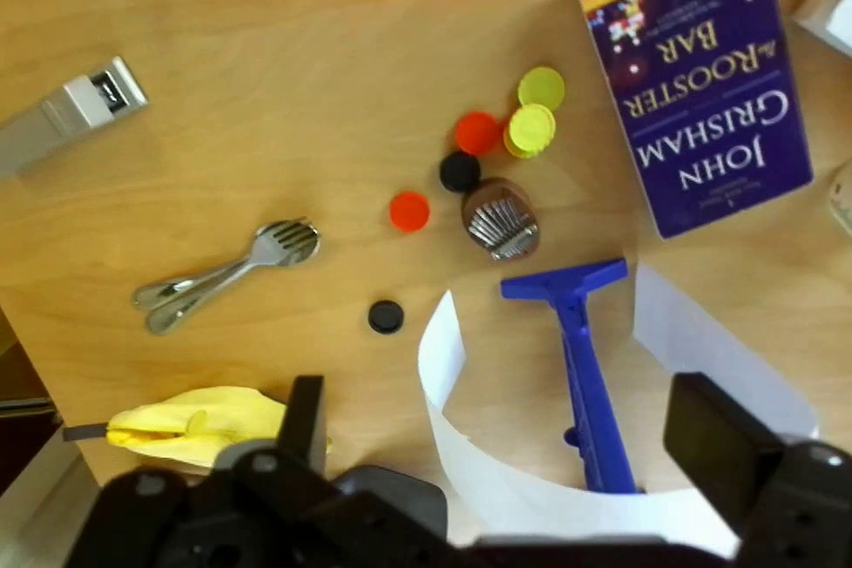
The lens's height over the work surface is 19.2 in.
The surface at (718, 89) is 1.1 in above the work surface.
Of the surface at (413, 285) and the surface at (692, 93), the surface at (413, 285) is lower.
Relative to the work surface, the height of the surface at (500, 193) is 0.7 in.
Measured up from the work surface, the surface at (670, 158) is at 1.1 in.
